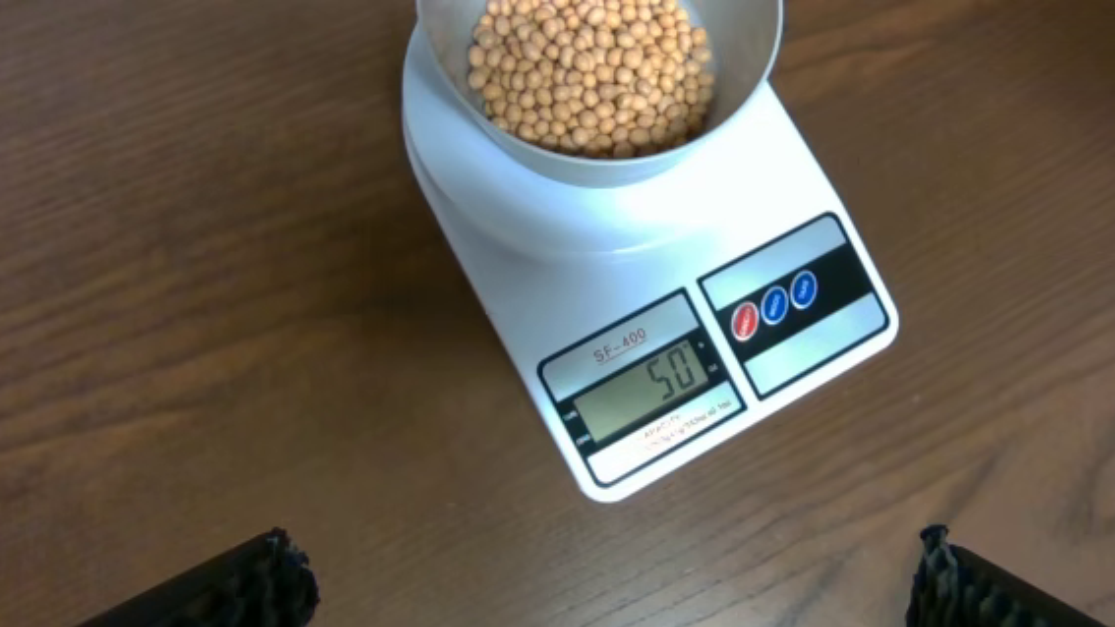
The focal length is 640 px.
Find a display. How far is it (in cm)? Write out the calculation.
Position in the image: (661, 382)
Edges: (584, 420), (696, 362)
Span in pixels = √((696 - 584)² + (420 - 362)²) = 126 px
Actual span ≈ 5.0 cm
Depth = focal length × actual span / span in pixels = 640 × 5.0 / 126 = 25.4 cm
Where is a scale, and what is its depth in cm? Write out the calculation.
Position in the image: (679, 287)
Edges: (475, 288), (790, 122)
Span in pixels = √((790 - 475)² + (288 - 122)²) = 356 px
Actual span ≈ 15.0 cm
Depth = focal length × actual span / span in pixels = 640 × 15.0 / 356 = 27.0 cm
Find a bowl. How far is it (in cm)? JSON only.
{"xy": [750, 59], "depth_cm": 22.3}
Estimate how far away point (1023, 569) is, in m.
0.271
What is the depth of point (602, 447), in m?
0.248
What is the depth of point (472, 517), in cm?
25.5
